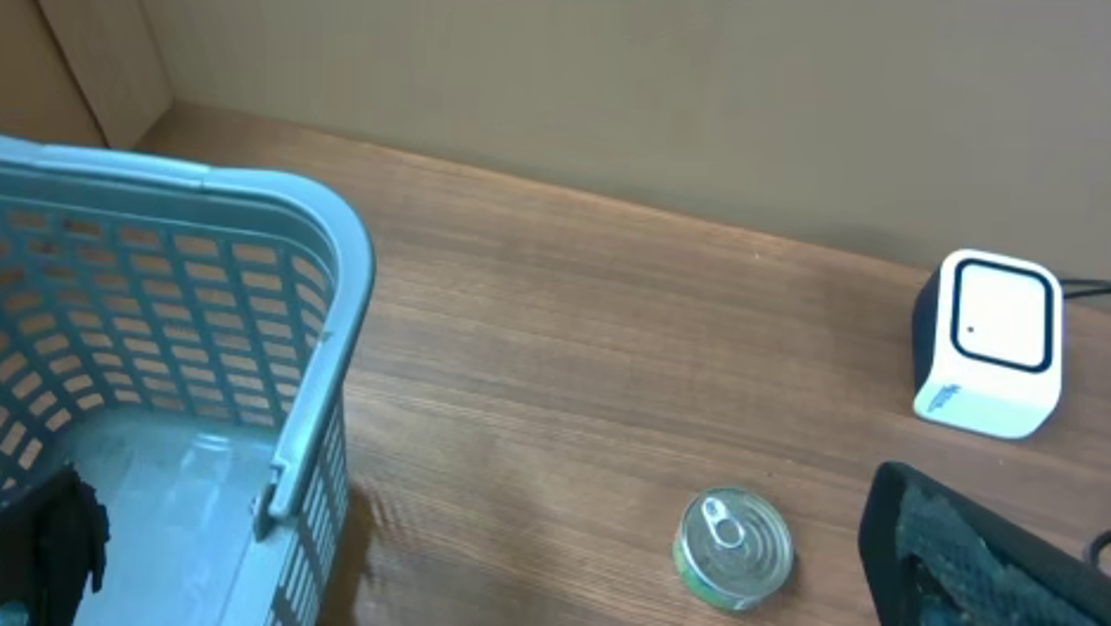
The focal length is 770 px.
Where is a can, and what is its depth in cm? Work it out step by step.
Position in the image: (733, 548)
Endpoints: (733, 489), (733, 610)
Span in the image = 610 - 489 = 121 px
True span ~ 7.8 cm
Depth = focal length * true span / span in the image = 770 * 7.8 / 121 = 49.6 cm
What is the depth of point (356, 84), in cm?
79.3
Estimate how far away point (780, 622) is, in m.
0.52
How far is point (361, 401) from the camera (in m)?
0.64
